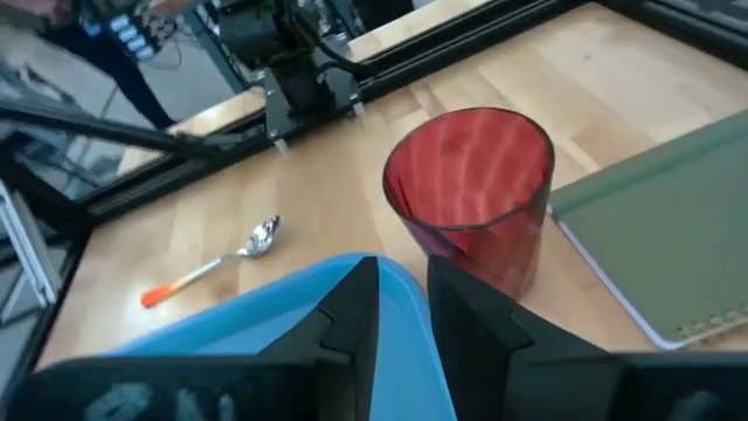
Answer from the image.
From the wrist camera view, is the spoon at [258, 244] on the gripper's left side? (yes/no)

yes

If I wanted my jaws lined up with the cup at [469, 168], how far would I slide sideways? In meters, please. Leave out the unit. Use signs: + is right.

0.051

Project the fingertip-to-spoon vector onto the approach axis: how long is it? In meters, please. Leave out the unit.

0.232

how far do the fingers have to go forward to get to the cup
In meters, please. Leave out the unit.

0.146

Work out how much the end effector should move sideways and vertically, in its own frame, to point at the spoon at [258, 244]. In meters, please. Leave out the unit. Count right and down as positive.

-0.121, 0.102

